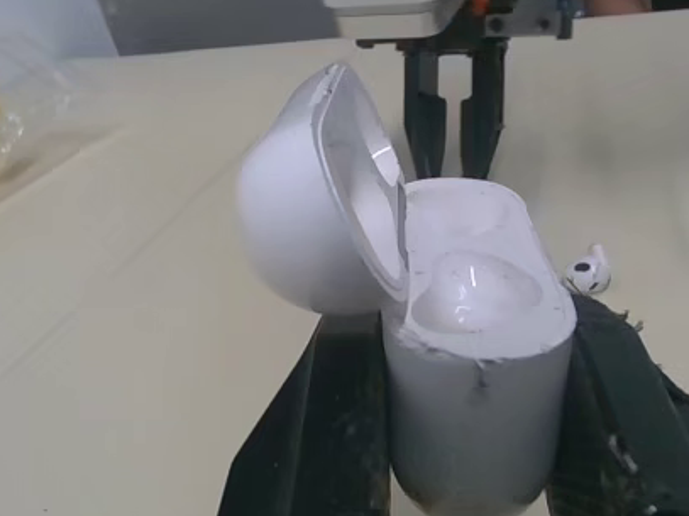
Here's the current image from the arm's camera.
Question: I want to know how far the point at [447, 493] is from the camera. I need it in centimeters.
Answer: around 7.3 cm

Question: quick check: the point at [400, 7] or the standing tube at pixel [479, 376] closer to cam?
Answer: not visible

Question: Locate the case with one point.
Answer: [476, 344]

